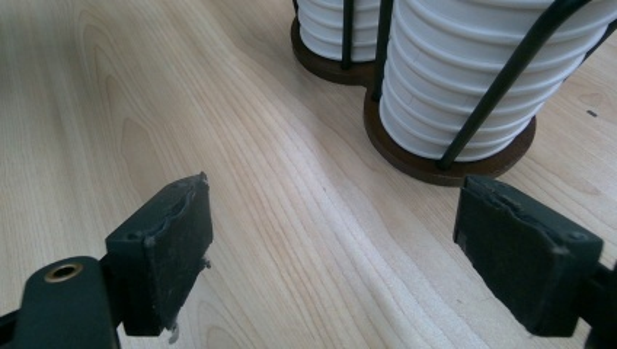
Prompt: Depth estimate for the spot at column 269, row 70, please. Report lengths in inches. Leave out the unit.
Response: 10.1

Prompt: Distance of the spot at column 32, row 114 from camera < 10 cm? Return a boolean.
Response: false

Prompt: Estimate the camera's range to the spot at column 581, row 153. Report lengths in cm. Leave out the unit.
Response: 19.5

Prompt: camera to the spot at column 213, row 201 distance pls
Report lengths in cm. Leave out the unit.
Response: 20.2

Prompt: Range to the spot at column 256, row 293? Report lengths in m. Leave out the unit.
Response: 0.173

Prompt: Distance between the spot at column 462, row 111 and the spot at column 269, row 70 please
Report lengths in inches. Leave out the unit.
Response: 6.3

